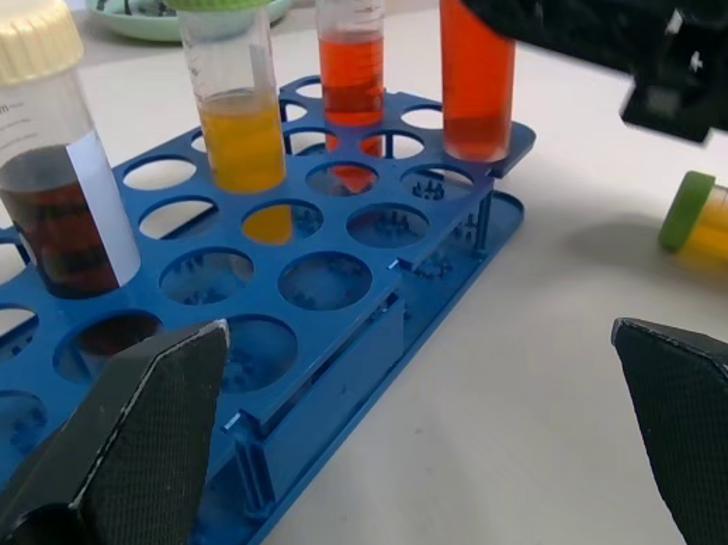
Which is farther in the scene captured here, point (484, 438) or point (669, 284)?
point (669, 284)

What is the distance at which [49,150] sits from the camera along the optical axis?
136mm

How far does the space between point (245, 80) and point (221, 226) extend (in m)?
0.049

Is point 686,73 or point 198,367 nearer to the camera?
point 198,367

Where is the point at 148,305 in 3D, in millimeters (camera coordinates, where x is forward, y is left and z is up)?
(159, 61, -10)

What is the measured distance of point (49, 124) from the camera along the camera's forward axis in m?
0.133

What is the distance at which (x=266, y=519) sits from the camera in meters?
0.151

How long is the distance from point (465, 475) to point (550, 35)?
13.5 centimetres

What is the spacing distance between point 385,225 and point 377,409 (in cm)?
6.5

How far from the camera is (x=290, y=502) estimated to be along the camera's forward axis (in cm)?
15.6

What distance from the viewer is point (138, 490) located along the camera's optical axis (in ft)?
0.214

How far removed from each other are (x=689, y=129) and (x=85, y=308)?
0.192 meters

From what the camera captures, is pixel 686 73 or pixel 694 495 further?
pixel 686 73

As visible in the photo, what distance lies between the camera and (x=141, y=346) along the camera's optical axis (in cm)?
8.1

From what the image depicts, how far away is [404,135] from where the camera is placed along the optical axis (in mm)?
252

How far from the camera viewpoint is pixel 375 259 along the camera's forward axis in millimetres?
175

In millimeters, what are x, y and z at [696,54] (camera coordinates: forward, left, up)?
(161, -96, 63)

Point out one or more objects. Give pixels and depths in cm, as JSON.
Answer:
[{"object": "green-capped yellow tube", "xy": [232, 97], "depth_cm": 18.9}, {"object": "cream-capped dark tube", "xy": [35, 160], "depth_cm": 13.5}, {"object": "red tube", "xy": [349, 58], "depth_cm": 24.0}]
